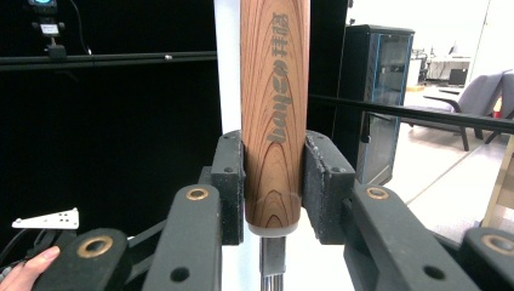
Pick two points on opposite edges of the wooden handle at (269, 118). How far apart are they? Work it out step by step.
Physical size: about 2.3 cm
Opposite edges: (243, 118), (306, 118)
Size in the image = 306 - 243 = 63 px
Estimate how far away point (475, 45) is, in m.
3.665
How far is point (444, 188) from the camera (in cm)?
205.8
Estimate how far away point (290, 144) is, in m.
0.093
